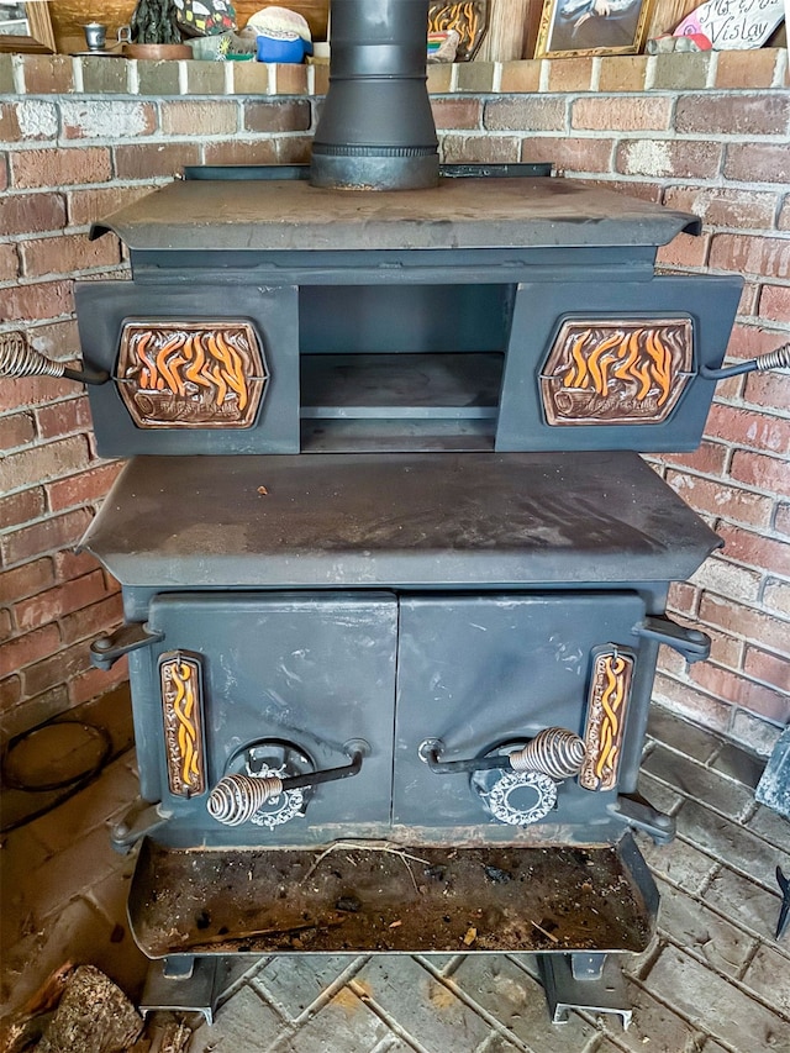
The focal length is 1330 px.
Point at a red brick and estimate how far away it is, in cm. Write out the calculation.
Pixel: (725, 205)
Endpoints: (664, 196), (775, 212)
Apparent size = sqrt((775 - 664)^2 + (212 - 196)^2) = 112 px
Actual size: about 16.8 cm
Depth = focal length * actual size / apparent size = 1330 * 16.8 / 112 = 199.5 cm
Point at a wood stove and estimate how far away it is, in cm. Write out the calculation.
Pixel: (393, 562)
Endpoints: (386, 951), (411, 191)
Apparent size = sqrt((411 - 386)^2 + (951 - 191)^2) = 760 px
Actual size: about 94.0 cm
Depth = focal length * actual size / apparent size = 1330 * 94.0 / 760 = 164.5 cm
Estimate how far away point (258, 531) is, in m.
1.557
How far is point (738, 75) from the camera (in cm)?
190.7
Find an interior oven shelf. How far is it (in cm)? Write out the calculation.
Pixel: (399, 401)
Endpoints: (300, 401), (498, 399)
Apparent size = sqrt((498 - 300)^2 + (401 - 399)^2) = 198 px
Actual size: about 27.1 cm
Depth = focal length * actual size / apparent size = 1330 * 27.1 / 198 = 182.0 cm
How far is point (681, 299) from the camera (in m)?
1.653
